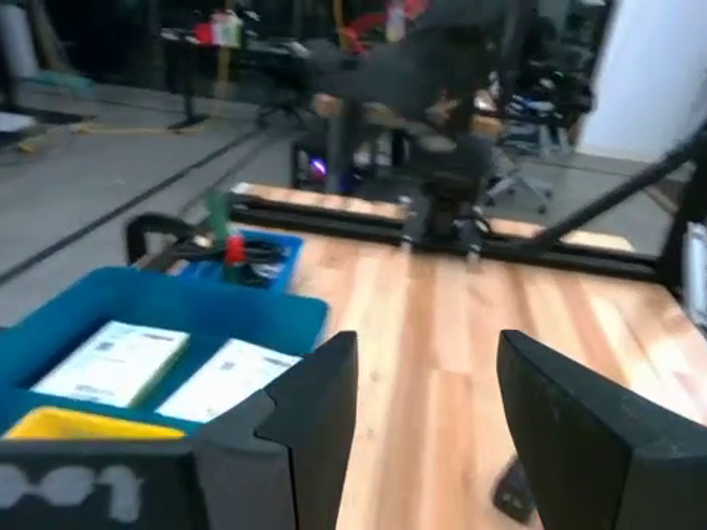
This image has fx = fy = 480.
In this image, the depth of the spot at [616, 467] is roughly 5.9 centimeters.
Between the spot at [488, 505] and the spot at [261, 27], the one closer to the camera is the spot at [488, 505].
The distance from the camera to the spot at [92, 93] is 540.0 centimeters.
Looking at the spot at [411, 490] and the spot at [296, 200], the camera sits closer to the spot at [411, 490].
